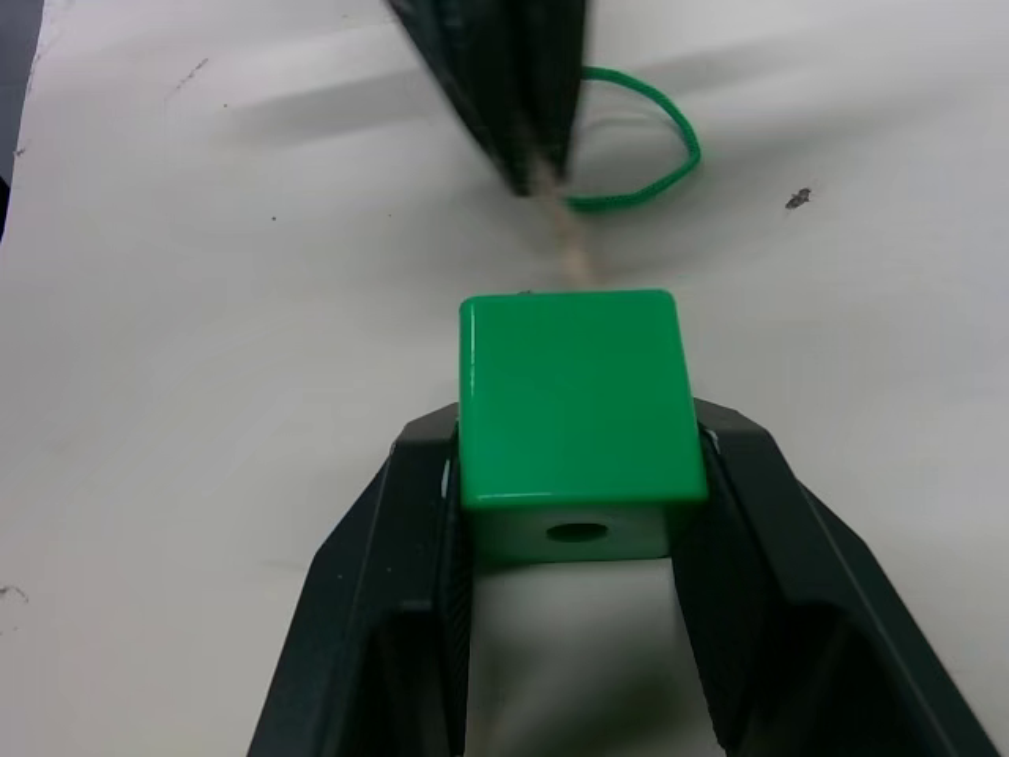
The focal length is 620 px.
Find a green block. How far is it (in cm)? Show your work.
Location: (579, 413)
Endpoints: (458, 433), (696, 420)
Span in the image = √((696 − 458)² + (433 − 420)²) = 238 px
True span ≈ 2.6 cm
Depth = focal length × true span / span in the image = 620 × 2.6 / 238 = 6.8 cm
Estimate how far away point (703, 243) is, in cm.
11.7
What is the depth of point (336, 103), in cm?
14.6
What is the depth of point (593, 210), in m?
0.121
